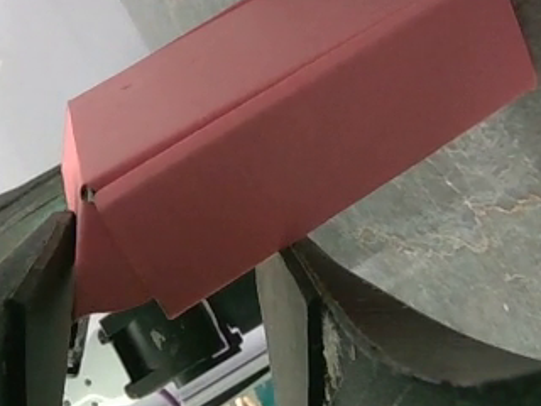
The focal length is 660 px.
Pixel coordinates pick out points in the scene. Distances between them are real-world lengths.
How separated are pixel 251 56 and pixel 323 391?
0.077m

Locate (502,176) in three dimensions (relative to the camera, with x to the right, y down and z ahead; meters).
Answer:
(0.053, -0.006, 0.160)

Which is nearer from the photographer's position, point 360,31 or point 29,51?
point 360,31

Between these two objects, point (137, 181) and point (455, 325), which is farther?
point (455, 325)

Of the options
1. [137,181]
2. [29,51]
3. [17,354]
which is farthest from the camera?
[29,51]

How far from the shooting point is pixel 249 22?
18.1 centimetres

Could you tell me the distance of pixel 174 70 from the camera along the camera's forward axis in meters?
0.169

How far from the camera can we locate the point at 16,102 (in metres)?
0.730

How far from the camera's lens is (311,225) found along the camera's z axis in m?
0.123

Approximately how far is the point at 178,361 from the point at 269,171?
15.68 inches

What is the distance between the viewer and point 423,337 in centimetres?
8.4

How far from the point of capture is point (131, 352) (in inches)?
19.57

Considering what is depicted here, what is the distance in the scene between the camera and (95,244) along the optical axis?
11.2 cm

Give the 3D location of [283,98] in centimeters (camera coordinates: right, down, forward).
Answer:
(0.2, -1.8, 11.4)

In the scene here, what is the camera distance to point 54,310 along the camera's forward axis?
0.114 meters

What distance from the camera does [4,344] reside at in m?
0.081

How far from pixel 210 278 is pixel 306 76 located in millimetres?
39

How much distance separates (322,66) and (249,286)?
16.22 inches

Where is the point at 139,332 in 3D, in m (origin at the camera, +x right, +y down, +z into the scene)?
(-0.098, 0.096, 0.493)

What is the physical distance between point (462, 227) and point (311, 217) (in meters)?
0.090

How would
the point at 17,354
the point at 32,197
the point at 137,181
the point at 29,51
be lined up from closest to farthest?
the point at 17,354, the point at 137,181, the point at 32,197, the point at 29,51

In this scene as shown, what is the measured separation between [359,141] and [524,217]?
0.061m
